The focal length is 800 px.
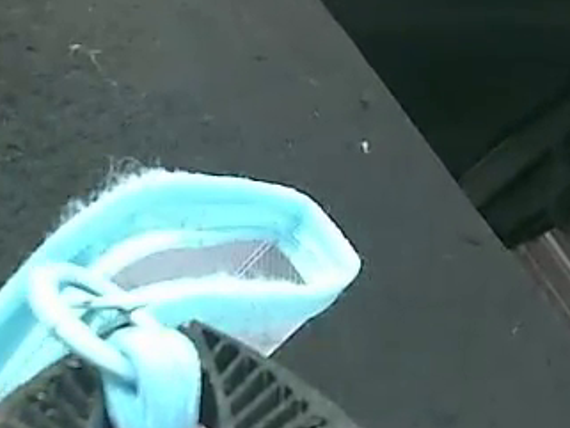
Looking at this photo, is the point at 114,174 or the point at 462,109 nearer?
the point at 114,174

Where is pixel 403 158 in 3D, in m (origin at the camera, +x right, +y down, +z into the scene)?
(0.074, -0.035, 0.513)

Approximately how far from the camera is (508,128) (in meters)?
0.71

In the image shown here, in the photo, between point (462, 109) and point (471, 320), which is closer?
point (471, 320)

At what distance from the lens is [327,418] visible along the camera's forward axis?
10.5cm

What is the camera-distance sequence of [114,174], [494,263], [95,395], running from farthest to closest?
1. [494,263]
2. [114,174]
3. [95,395]

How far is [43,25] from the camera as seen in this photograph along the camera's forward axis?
43.6cm

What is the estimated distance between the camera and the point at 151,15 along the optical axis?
475 millimetres

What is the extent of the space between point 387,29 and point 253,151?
0.31 m

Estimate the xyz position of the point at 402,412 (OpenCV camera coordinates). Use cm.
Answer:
(6.0, 10.3, 42.4)

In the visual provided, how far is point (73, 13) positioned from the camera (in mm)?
450

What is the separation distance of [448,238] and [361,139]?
0.263 ft

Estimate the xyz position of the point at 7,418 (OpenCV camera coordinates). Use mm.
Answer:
(-35, 26, 99)

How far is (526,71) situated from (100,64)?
38.4 centimetres

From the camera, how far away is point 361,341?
1.421 ft

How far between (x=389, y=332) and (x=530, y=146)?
0.33 meters

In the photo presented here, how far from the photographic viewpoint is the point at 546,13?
648 millimetres

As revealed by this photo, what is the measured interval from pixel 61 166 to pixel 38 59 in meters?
0.07

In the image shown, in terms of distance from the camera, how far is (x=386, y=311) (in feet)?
1.48

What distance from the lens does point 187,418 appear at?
0.11 metres

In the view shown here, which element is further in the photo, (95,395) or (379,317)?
(379,317)

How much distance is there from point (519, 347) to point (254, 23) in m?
0.25

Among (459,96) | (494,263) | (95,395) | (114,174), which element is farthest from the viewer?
(459,96)
